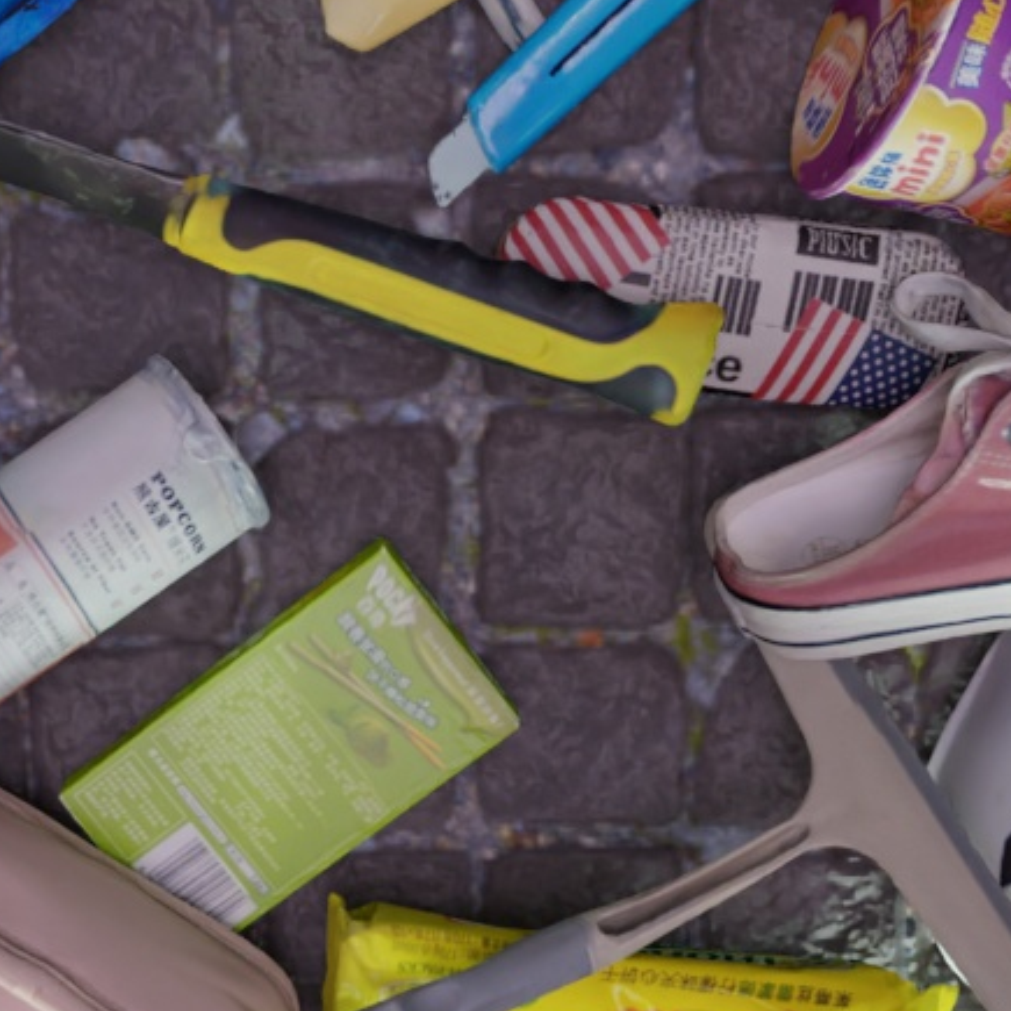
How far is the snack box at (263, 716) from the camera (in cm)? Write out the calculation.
Opposite edges: (135, 869), (451, 623)
Physical size: about 15.0 cm
Apparent size = sqrt((451 - 135)^2 + (869 - 623)^2) = 400 px
Focal length: about 2130 px
Depth = focal length * physical size / apparent size = 2130 * 15.0 / 400 = 79.9 cm
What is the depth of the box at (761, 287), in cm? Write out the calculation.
Opposite edges: (512, 222), (957, 270)
Physical size: about 15.7 cm
Apparent size = sqrt((957 - 512)^2 + (270 - 222)^2) = 448 px
Depth = focal length * physical size / apparent size = 2130 * 15.7 / 448 = 74.6 cm
